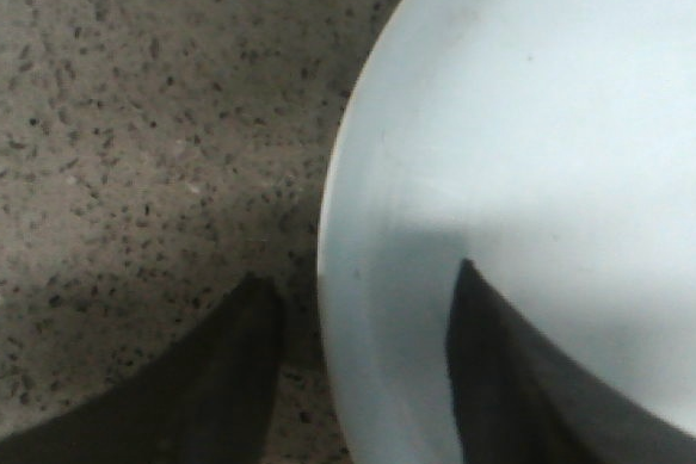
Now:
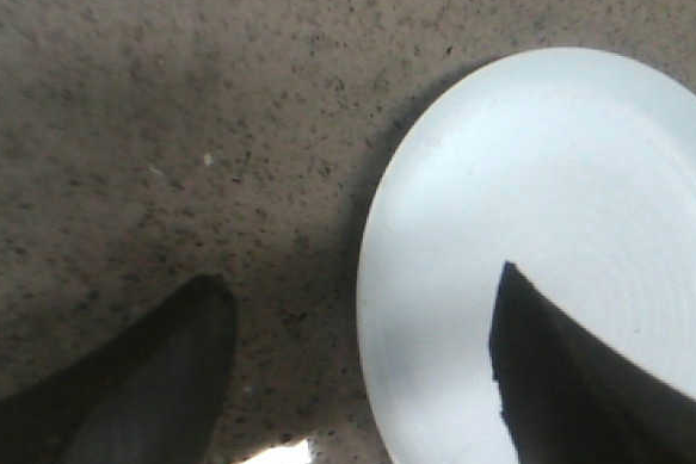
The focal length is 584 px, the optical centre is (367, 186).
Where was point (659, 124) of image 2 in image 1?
out of view
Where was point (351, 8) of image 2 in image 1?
out of view
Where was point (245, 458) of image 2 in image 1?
out of view
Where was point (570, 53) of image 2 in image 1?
out of view
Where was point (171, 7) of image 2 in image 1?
out of view
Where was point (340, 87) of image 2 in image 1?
out of view
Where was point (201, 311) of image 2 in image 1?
on the gripper
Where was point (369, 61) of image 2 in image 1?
out of view
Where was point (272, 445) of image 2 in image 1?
out of view
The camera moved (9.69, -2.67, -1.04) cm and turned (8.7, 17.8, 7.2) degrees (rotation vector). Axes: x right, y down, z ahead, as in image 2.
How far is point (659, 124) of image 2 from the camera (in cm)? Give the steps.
Match in image 1: out of view, so can't triangulate
Depth by eye ≈ 22.2 cm
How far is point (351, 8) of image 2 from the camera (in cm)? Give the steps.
Match in image 1: out of view, so can't triangulate
Depth by eye ≈ 20.1 cm
